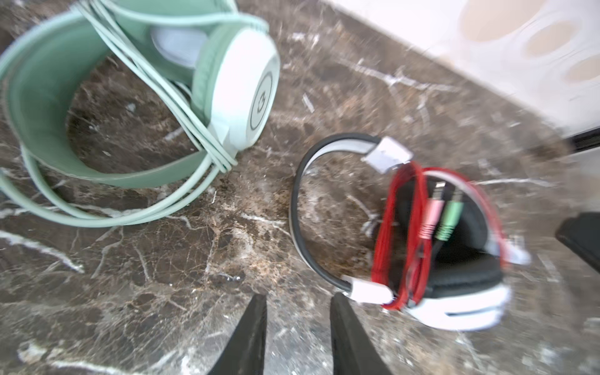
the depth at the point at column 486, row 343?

11.1 inches

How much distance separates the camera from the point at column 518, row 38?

13.9 inches

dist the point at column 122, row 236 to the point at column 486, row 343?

17.7 inches

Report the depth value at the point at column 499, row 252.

7.8 inches

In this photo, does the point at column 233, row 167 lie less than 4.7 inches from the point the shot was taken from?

No

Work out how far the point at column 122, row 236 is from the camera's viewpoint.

7.4 inches

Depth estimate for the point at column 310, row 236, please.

9.5 inches

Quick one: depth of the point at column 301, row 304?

8.7 inches

